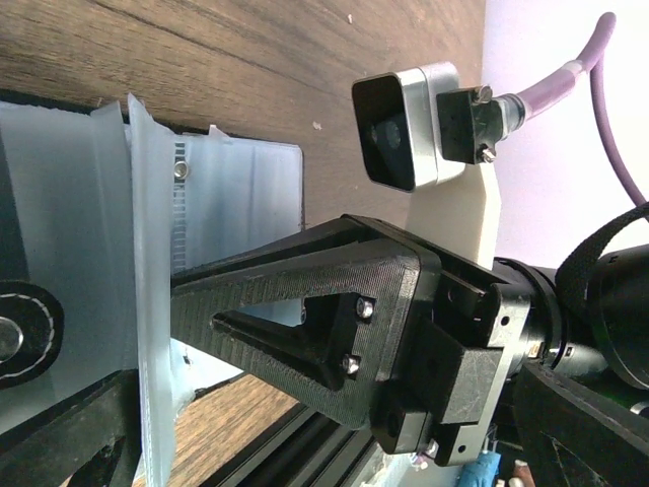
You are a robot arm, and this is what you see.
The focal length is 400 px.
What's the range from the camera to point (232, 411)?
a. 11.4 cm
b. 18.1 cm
b. 18.1 cm
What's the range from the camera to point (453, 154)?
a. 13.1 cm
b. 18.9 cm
a. 13.1 cm
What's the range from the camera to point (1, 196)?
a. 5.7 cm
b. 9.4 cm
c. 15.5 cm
b. 9.4 cm
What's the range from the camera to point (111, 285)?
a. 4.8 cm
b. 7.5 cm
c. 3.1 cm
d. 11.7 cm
d. 11.7 cm
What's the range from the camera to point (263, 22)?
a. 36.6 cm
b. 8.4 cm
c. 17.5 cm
c. 17.5 cm
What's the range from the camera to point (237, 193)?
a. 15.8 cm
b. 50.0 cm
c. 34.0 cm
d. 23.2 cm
a. 15.8 cm
